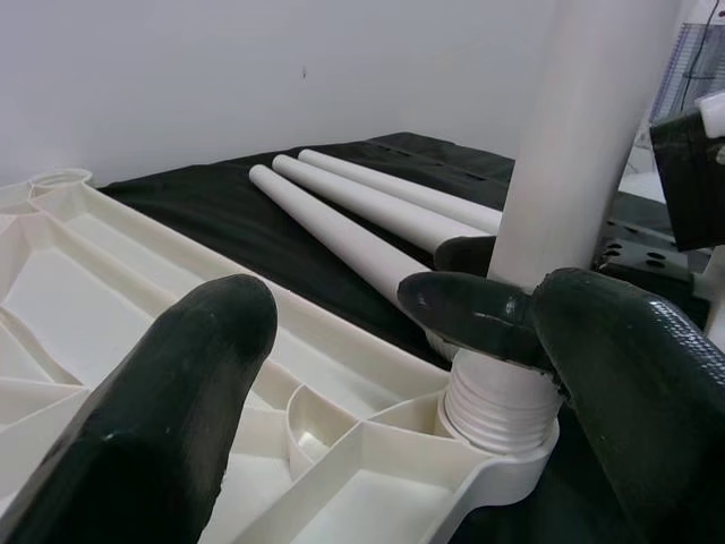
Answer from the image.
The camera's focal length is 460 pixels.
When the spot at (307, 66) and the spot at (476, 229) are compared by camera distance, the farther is the spot at (307, 66).
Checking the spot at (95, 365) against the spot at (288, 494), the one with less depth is the spot at (288, 494).
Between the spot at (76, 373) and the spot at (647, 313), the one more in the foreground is the spot at (647, 313).
